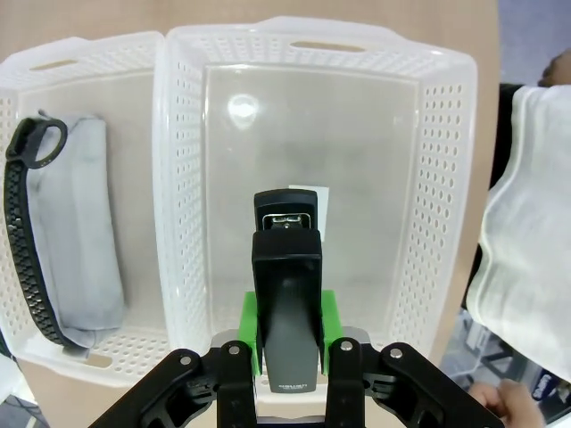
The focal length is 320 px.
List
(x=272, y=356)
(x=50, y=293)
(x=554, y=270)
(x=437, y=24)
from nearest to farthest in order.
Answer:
1. (x=272, y=356)
2. (x=50, y=293)
3. (x=437, y=24)
4. (x=554, y=270)

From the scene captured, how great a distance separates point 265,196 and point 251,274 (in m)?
0.163

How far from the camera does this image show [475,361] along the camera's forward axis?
1337 mm

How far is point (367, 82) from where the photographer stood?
254mm

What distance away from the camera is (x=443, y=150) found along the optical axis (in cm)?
22.9

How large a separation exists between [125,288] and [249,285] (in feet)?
0.421

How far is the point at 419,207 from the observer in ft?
0.884

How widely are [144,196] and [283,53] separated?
6.72 inches

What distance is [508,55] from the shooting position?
3.348 ft

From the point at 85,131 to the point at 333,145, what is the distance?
0.215m

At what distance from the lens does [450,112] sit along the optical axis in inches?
8.45

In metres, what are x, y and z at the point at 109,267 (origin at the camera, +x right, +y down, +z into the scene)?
(-0.168, 0.046, 0.272)

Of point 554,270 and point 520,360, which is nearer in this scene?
point 554,270

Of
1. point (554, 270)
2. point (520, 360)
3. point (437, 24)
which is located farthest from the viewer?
point (520, 360)

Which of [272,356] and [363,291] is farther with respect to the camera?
[363,291]

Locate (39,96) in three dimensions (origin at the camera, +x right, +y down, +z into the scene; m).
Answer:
(-0.246, -0.122, 0.237)

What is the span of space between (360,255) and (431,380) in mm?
216

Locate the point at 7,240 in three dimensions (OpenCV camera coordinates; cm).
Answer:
(-28.8, 2.1, 24.3)

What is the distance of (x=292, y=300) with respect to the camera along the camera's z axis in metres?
0.120

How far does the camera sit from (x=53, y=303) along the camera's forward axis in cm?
21.2

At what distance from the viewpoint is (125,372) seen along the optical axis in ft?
0.838

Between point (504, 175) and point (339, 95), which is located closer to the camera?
point (339, 95)

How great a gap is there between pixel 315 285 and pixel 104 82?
0.259 meters
